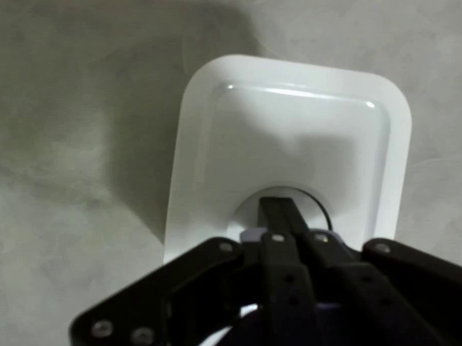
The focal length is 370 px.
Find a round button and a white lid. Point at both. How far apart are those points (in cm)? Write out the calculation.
Round button: pixel (249, 214), depth ≈ 17.2 cm
White lid: pixel (283, 124), depth ≈ 16.3 cm
Offset across the image ≈ 4.3 cm
Depth offset = 17.2 - 16.3 = 0.9 cm
Distance = √(offset across the image² + depth offset²) = √(4.3² + 0.9²) = 4.4 cm
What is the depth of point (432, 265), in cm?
11.1
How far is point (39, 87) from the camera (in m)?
0.310
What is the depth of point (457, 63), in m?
0.332
